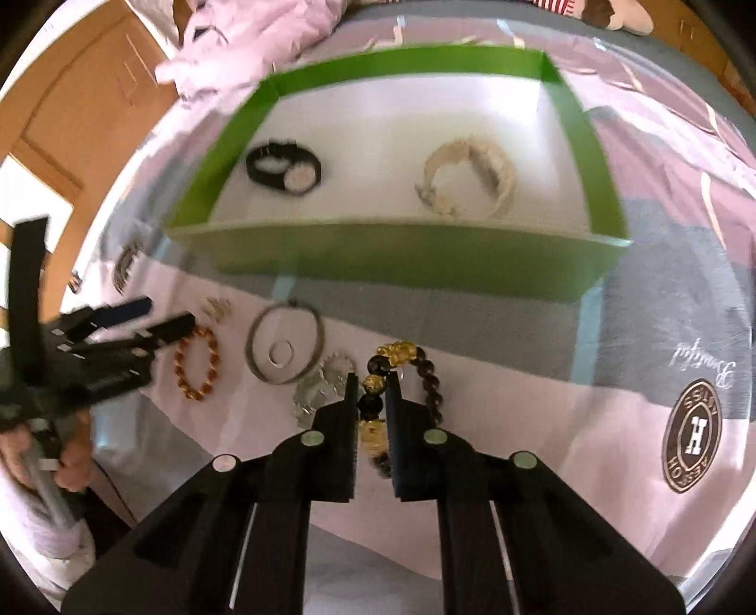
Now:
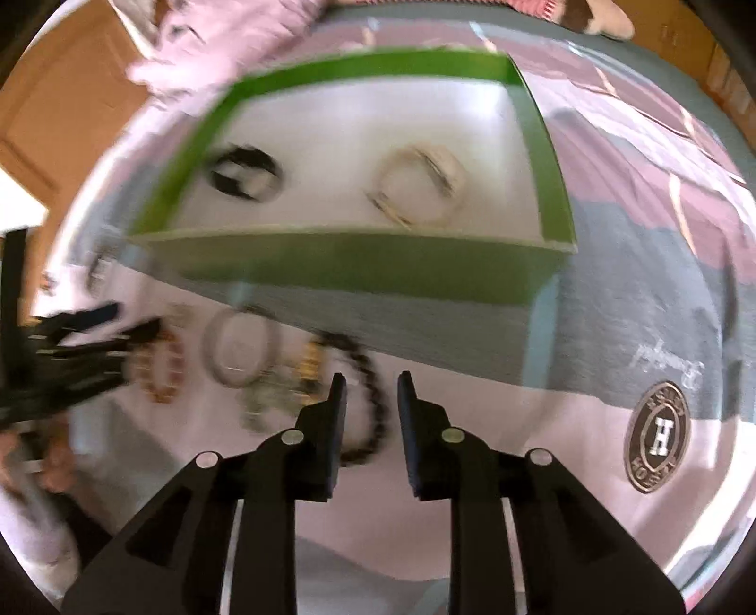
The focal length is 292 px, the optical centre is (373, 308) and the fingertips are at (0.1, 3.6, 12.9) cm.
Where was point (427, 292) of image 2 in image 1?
[478, 287]
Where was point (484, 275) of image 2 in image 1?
[536, 270]
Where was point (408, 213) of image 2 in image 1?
[456, 207]
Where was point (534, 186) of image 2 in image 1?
[580, 181]
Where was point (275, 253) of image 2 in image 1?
[318, 246]
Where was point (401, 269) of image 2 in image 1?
[454, 263]
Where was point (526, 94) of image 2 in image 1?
[565, 90]
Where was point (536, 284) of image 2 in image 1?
[585, 279]
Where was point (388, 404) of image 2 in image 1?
[443, 402]
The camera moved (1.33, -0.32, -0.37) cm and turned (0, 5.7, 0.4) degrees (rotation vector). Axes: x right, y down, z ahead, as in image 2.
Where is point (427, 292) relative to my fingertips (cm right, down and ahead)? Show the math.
Same point in image 1: (478, 287)
Lens distortion: too large to triangulate
Depth by eye ≈ 17.1 cm
Right of the camera = (x - centre x) * depth / focal length = (427 - 373) * 17.1 / 292 = 3.2 cm
Down from the camera = (y - centre y) * depth / focal length = (292 - 308) * 17.1 / 292 = -0.9 cm
From the fingertips = (right, down, depth) - fingertips = (3.2, -0.9, 17.1) - (0.1, 3.6, 12.9) = (3.1, -4.5, 4.2) cm
Is that point where the fingertips would close? no
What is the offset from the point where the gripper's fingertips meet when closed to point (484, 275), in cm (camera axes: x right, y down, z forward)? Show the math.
Same point in image 1: (536, 270)
Lens distortion: too large to triangulate
Depth by eye ≈ 13.6 cm
Right of the camera ≈ 5.4 cm
Down from the camera ≈ -1.6 cm
From the fingertips = (right, down, depth) - fingertips = (5.4, -1.6, 13.6) - (0.1, 3.6, 12.9) = (5.3, -5.2, 0.7) cm
Is that point where the fingertips would close? no
